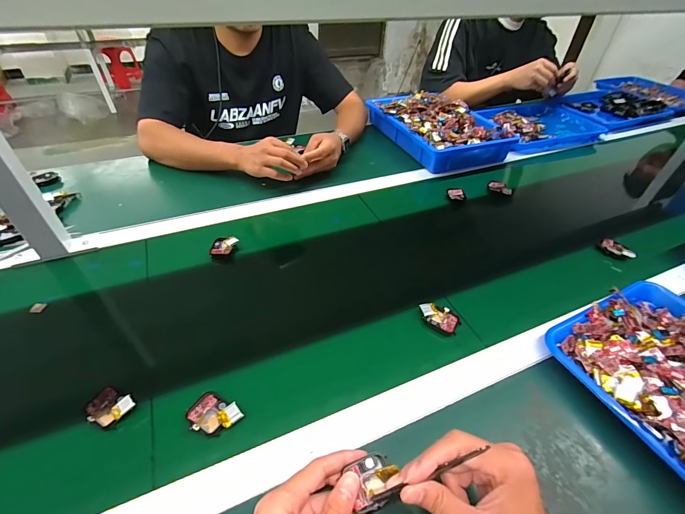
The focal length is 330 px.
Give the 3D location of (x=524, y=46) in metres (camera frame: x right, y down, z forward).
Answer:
(0.637, -0.734, 1.164)

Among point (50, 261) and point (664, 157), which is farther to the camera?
point (664, 157)

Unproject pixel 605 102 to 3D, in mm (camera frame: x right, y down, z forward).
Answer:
(911, -534, 1152)

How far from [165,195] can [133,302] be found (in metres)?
0.262

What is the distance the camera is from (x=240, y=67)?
0.842 metres

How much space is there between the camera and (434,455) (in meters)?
0.261

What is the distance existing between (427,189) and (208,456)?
0.678 m

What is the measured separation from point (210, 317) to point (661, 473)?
34.32 inches

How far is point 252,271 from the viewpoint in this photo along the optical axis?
0.954 metres

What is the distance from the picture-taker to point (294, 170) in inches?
26.24

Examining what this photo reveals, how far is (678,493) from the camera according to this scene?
0.319 metres

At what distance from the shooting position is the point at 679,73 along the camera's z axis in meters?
1.523

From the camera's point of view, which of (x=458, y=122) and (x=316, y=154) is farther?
(x=458, y=122)

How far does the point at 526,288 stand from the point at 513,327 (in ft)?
0.282

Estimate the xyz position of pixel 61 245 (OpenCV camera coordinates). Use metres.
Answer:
(-0.445, -0.018, 0.528)

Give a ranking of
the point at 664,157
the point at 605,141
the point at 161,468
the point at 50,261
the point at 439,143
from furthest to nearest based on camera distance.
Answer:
the point at 664,157 → the point at 605,141 → the point at 439,143 → the point at 50,261 → the point at 161,468

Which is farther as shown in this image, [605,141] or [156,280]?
[605,141]

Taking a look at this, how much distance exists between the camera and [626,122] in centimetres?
102.8

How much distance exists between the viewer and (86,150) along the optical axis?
221.7cm

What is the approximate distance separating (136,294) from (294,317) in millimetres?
409

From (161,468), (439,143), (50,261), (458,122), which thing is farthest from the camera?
(458,122)

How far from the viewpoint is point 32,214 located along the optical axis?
48.4cm

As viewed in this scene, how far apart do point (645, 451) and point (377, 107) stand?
2.819ft
